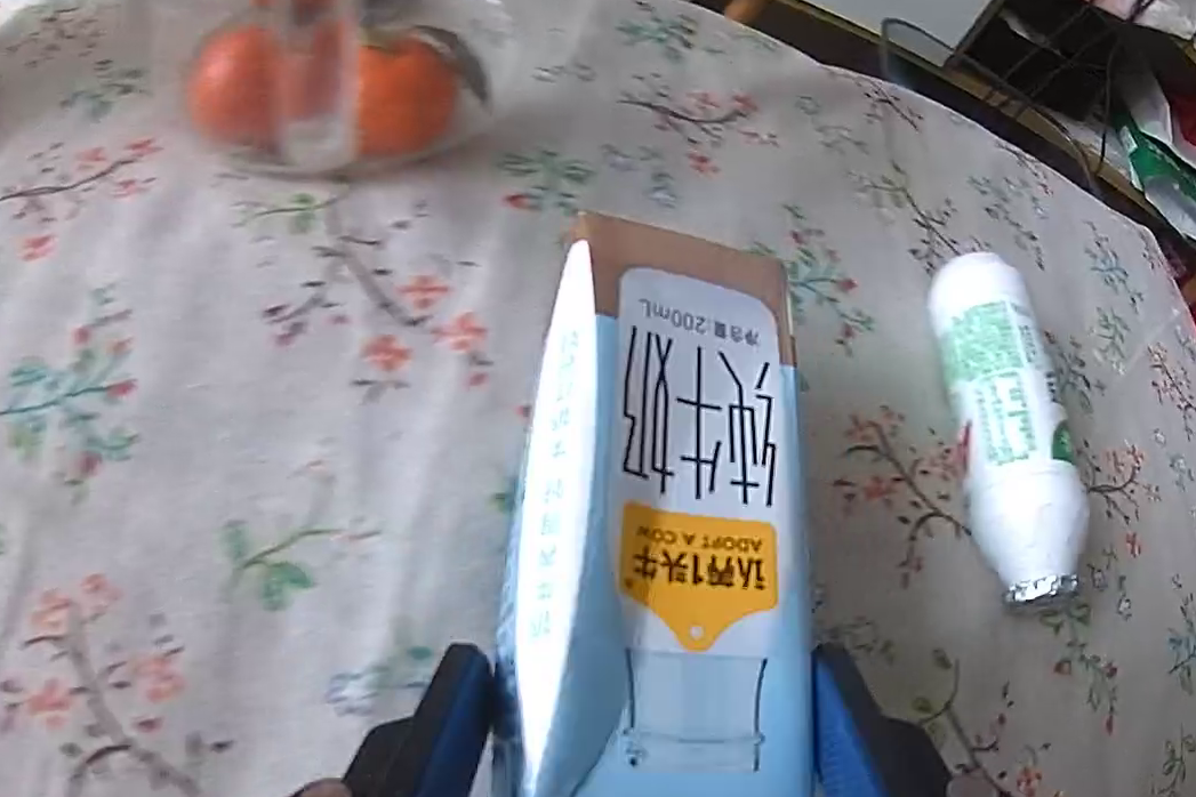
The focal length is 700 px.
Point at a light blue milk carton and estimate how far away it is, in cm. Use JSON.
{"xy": [653, 632], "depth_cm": 10.4}
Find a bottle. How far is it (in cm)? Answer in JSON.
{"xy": [1027, 502], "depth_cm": 16.9}
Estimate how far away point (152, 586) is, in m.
0.118
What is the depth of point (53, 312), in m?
0.128
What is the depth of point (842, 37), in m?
0.608
